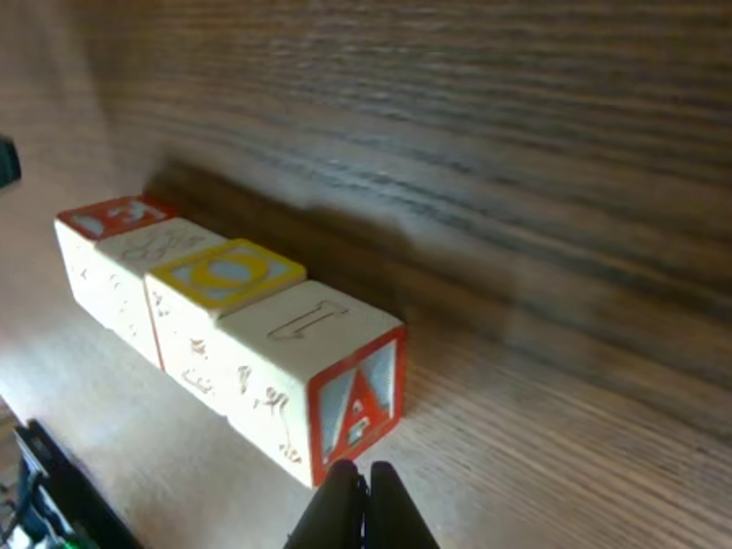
Q1. Before the grasp: does the block at (311, 345) fit within a 3 inches grip aperture?
A1. Yes

